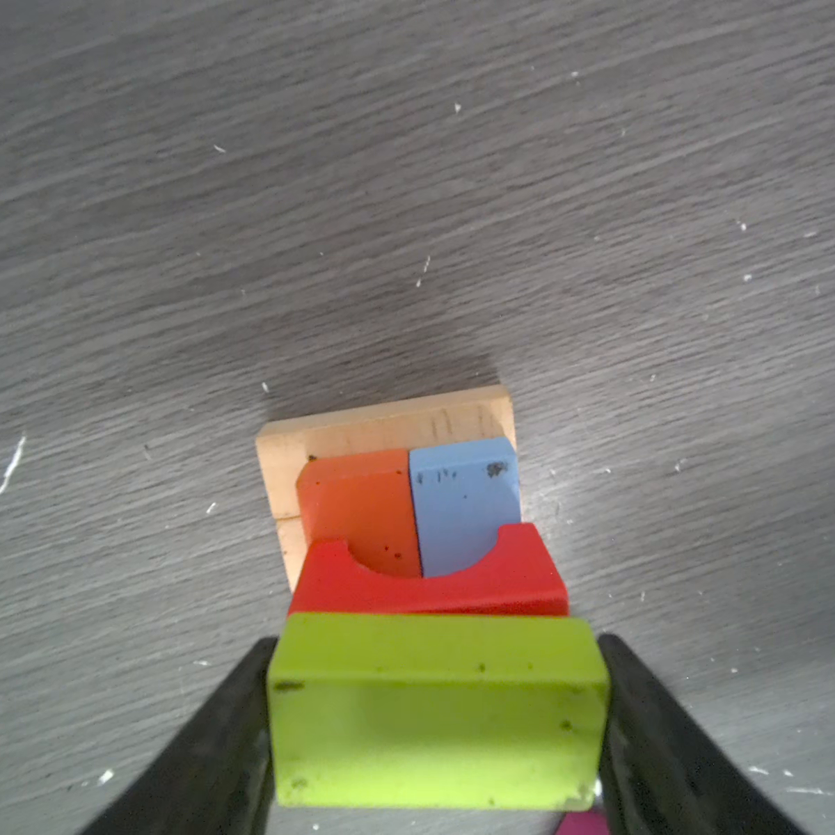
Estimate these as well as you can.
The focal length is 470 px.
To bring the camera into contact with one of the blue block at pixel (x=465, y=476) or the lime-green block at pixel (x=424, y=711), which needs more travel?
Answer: the blue block
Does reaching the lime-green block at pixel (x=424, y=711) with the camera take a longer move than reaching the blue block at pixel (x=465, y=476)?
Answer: no
